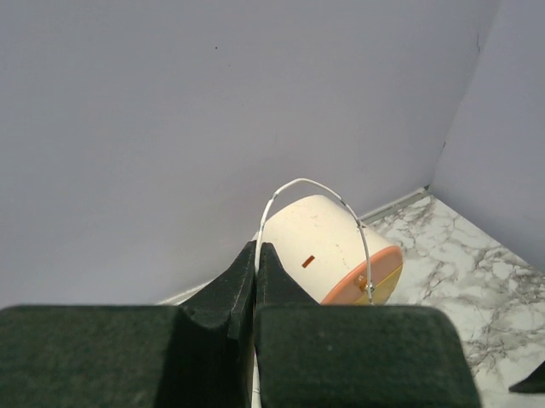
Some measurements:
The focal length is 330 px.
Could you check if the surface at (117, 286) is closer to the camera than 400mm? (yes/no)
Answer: no
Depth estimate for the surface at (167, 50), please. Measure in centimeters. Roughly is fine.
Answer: Its depth is about 41cm.
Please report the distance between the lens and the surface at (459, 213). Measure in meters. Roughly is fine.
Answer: The surface at (459, 213) sits about 0.95m away.
